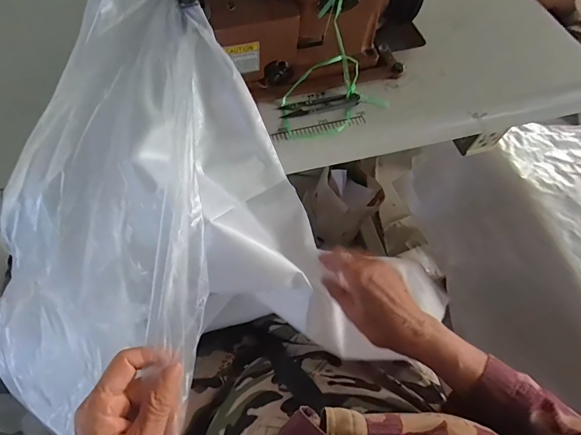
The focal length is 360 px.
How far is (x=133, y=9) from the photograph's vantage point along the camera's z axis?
39.9 cm

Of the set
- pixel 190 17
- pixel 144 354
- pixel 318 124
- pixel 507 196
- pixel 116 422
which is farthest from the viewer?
pixel 507 196

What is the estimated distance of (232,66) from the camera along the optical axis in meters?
0.380

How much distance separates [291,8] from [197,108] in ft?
0.504

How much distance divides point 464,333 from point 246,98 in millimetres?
626

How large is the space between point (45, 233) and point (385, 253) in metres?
0.926

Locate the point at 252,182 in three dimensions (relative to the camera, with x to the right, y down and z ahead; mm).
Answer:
(-49, -44, 441)

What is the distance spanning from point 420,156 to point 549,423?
57.9 cm

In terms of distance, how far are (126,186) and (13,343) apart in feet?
0.644

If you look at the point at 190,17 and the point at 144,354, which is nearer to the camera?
the point at 144,354

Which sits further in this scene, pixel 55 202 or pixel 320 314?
pixel 320 314

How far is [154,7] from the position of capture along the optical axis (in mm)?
395

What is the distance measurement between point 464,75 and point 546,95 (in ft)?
0.507

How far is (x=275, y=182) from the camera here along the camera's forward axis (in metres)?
0.445

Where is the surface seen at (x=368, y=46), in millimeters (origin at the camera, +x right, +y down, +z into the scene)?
(102, -229, 491)

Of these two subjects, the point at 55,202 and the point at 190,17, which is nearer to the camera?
the point at 55,202

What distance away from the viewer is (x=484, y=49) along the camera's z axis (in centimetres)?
68.2

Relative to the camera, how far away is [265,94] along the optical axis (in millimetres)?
466

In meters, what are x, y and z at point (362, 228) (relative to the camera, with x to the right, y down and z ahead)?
(0.213, 0.032, 1.110)

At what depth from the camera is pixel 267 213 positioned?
453mm

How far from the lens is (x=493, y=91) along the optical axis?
2.256ft

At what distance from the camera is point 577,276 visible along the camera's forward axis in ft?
2.041

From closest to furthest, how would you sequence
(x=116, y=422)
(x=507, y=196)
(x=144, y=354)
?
(x=116, y=422) → (x=144, y=354) → (x=507, y=196)
